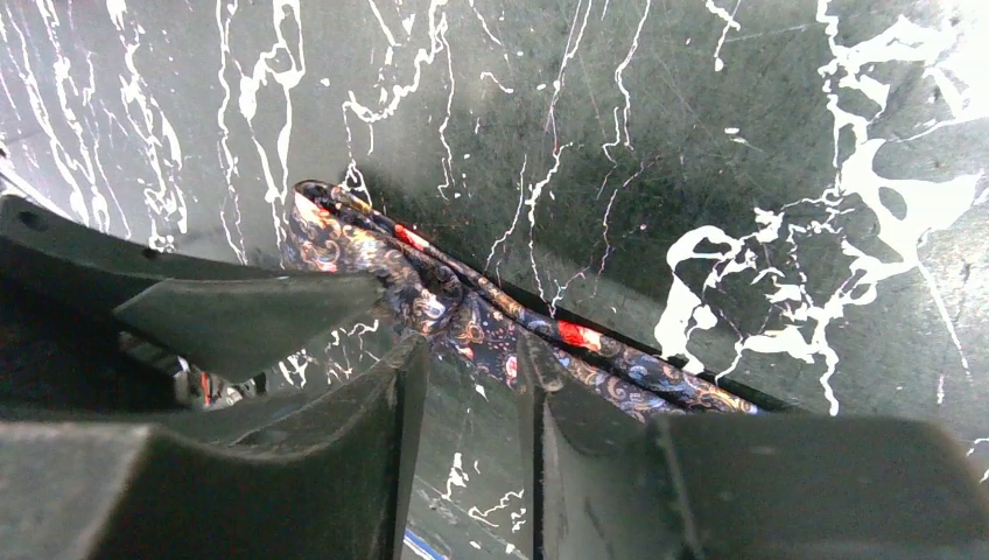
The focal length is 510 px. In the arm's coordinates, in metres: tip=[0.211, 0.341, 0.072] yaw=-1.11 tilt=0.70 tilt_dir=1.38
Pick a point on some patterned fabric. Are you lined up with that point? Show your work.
Patterned fabric: at (448, 303)
Spot straight below the gripper: (554, 277)
Error right in the image ≈ -0.044 m
Error up in the image ≈ -0.021 m
Image right, in the arm's axes = (cos(yaw), sin(yaw)) = (cos(-1.11), sin(-1.11)) = (0.445, -0.896)
Image up, in the arm's axes = (-sin(yaw), cos(yaw)) = (0.896, 0.445)
Move = error right · image right + error up · image up = -0.044 · (0.445, -0.896) + (-0.021) · (0.896, 0.445) = (-0.038, 0.030) m
Target = tip + move = (0.211, 0.341) + (-0.038, 0.030) = (0.173, 0.371) m
Length of the move = √((-0.038)² + 0.030²) = 0.048 m
Lined up (within 0.02 m)? 0.048 ≥ 0.02, so no
